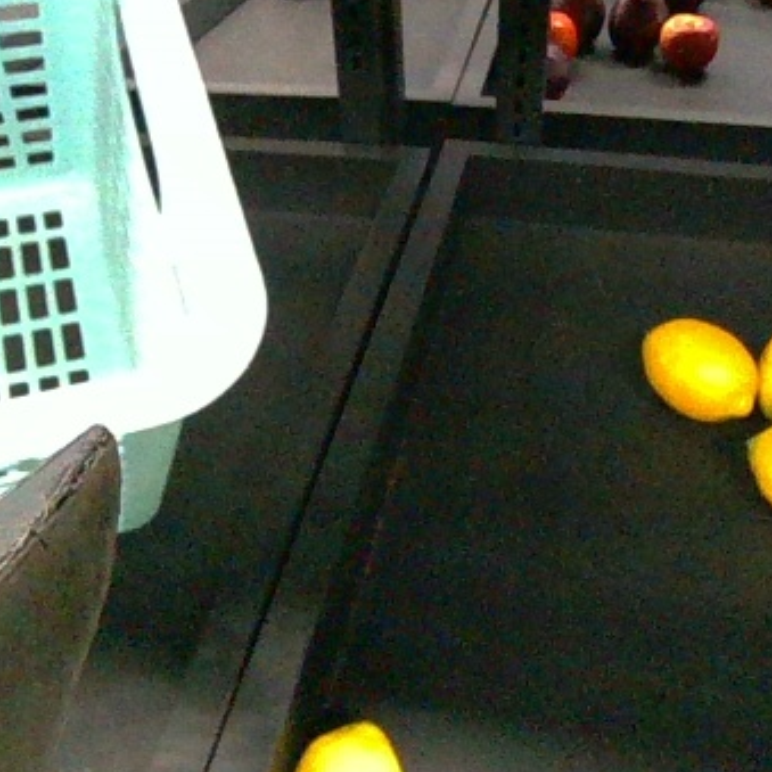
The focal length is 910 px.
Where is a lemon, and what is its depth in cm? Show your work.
Pixel: (345, 764)
Endpoints: (301, 758), (399, 758)
Size in pixels = 399 - 301 = 98 px
Physical size ≈ 4.7 cm
Depth = focal length · physical size / size in pixels = 910 · 4.7 / 98 = 43.6 cm
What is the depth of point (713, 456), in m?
0.63
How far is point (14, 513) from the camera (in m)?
0.08
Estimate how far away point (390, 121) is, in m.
0.92
